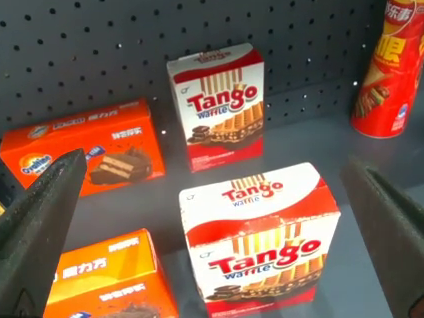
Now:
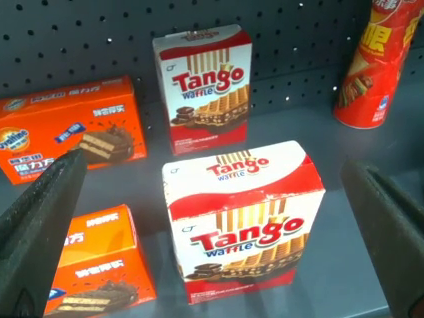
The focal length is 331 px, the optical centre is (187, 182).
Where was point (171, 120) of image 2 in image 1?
[187, 139]
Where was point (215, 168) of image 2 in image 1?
[230, 193]
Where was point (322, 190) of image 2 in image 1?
[337, 213]
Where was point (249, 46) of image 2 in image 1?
[261, 64]
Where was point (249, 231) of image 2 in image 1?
[266, 254]
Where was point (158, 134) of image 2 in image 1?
[175, 151]
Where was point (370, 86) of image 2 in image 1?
[387, 96]
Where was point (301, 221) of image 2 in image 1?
[318, 243]
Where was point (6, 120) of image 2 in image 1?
[31, 147]
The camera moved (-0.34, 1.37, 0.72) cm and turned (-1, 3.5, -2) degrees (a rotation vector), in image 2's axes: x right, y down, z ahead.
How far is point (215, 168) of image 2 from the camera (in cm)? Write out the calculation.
Same point in image 1: (230, 193)
Lens distortion: small
Corrected for the turn = (230, 193) rotated by (1, -3.5, 2) degrees = (209, 188)
Parallax in y = 188 - 168 = 20 px
Pixels from centre = 188 - 182 = 6 px
Depth = (focal length * move down - pixels from centre * move ahead) / parallax = (331 * 1.37 - 6 * 0.72) / 20 = (453.47 - 4.32) / 20 = 449.15 / 20 = 22.5 cm
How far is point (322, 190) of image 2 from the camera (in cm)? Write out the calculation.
Same point in image 1: (337, 213)
Lens distortion: small
Corrected for the turn = (337, 213) rotated by (1, -3.5, 2) degrees = (312, 211)
Parallax in y = 211 - 190 = 21 px
Pixels from centre = 211 - 182 = 29 px
Depth = (focal length * move down - pixels from centre * move ahead) / parallax = (331 * 1.37 - 29 * 0.72) / 21 = (453.47 - 20.88) / 21 = 432.59 / 21 = 20.6 cm
